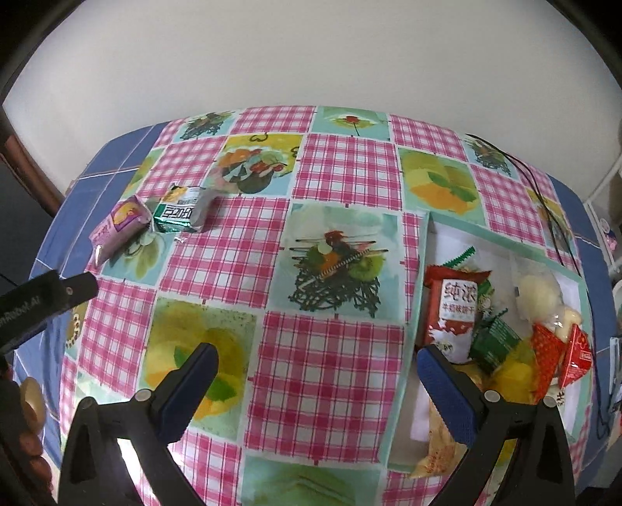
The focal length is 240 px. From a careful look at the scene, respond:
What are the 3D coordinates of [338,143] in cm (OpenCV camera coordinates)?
(3.1, -17.6, 28.8)

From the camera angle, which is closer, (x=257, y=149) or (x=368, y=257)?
(x=368, y=257)

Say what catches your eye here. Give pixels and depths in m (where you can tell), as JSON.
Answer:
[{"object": "red packet", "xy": [455, 311], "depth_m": 0.161}, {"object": "green packet", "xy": [180, 212], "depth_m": 0.223}, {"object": "black cable", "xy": [544, 202]}, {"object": "shallow white box", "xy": [421, 249], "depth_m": 0.199}, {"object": "pink packet", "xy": [120, 225], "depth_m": 0.216}]

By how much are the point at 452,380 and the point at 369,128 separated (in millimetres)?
347

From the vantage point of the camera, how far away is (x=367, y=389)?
0.18m

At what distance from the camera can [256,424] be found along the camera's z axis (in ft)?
0.54

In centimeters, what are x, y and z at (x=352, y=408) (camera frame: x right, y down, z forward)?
(3.0, 10.9, 17.2)

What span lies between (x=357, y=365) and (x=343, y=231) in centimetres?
12.9

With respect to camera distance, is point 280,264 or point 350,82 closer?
point 280,264

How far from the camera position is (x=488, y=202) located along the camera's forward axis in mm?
251

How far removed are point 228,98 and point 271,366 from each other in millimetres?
438

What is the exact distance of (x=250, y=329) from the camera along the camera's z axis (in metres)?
0.20

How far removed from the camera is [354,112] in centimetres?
32.0

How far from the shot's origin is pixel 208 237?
9.41 inches

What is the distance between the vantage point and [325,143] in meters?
0.29

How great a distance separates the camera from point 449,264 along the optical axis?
204 millimetres

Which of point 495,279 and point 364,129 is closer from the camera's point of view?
point 495,279

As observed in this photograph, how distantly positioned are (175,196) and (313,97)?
10.84 inches
